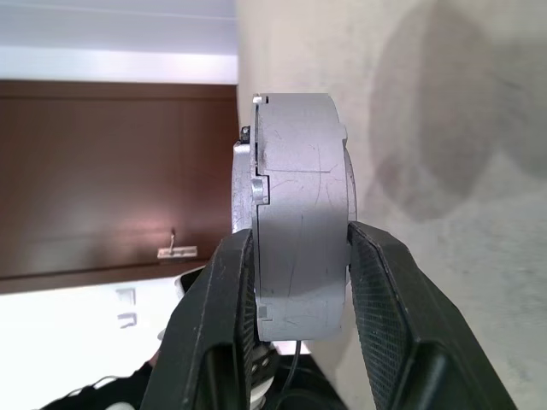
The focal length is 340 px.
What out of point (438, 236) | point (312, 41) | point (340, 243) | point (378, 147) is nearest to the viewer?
point (340, 243)

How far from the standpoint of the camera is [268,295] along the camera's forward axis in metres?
0.101

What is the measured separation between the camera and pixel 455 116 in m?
0.147

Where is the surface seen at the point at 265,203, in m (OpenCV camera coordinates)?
(-0.001, 0.000, 0.095)

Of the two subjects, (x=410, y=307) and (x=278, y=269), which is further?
(x=278, y=269)

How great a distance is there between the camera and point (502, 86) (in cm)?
12.4

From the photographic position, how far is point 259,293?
0.101m

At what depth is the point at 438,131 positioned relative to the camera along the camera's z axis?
15.9 centimetres

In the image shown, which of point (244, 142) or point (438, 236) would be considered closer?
point (244, 142)

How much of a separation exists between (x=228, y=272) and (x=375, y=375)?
0.134 feet

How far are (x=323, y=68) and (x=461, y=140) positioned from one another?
0.169 meters

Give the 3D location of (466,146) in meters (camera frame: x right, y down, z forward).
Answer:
(0.083, -0.024, 0.142)

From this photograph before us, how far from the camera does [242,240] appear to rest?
0.284ft

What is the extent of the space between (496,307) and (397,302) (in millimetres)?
97

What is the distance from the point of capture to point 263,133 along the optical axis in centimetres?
10.4

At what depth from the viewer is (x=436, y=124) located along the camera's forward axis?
6.26 inches

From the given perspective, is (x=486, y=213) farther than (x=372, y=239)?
Yes

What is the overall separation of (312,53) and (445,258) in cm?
22.5

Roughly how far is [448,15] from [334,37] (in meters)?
0.124

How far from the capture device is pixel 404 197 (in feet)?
0.615

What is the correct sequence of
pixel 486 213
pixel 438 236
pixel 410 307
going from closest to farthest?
pixel 410 307, pixel 486 213, pixel 438 236

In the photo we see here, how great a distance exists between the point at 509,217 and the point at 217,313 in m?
0.117

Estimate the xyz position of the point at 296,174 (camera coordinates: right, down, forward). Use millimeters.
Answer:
(8, -8, 97)
